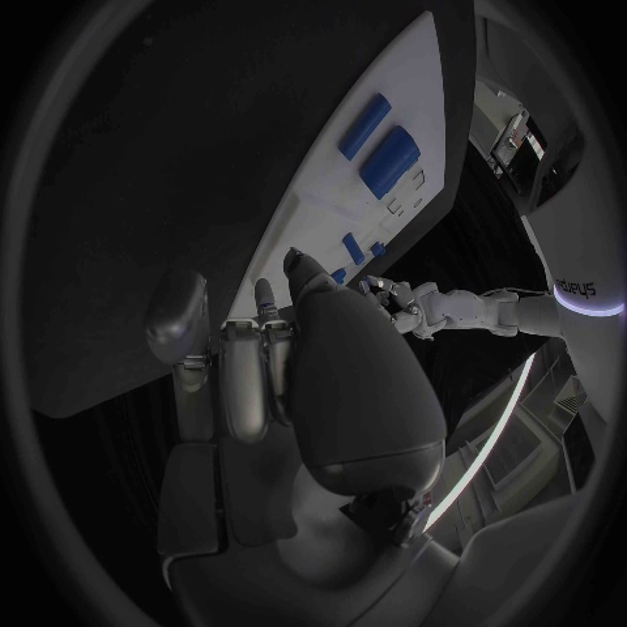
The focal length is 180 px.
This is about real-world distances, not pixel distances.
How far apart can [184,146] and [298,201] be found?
0.302ft

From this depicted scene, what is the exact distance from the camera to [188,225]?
10.9cm

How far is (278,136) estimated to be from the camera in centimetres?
9.6

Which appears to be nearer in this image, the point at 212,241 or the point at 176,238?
the point at 176,238

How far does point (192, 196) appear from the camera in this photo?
0.309 feet

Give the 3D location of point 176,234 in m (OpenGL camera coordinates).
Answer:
(-0.101, 0.048, -0.107)

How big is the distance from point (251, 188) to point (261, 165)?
18mm

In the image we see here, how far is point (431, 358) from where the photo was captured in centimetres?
116.4

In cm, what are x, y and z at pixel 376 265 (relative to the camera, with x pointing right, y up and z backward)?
(23.8, 13.3, -58.5)

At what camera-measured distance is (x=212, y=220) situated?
0.392 ft

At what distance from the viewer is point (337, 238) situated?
0.748 feet

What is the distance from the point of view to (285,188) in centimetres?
13.8

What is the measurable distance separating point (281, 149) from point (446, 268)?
5.100 ft

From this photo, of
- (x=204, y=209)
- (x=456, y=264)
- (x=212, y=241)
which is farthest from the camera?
(x=456, y=264)

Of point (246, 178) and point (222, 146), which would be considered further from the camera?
point (246, 178)

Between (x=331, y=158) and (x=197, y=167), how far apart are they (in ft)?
0.340

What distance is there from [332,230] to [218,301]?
161 mm

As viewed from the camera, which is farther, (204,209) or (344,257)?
(344,257)

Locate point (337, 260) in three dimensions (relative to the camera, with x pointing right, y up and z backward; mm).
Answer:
(51, 75, -308)

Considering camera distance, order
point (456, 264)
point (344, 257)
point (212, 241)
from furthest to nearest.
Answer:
point (456, 264)
point (344, 257)
point (212, 241)

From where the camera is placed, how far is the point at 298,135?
102 mm

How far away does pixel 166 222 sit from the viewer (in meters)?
0.094

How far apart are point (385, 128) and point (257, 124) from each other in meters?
0.120
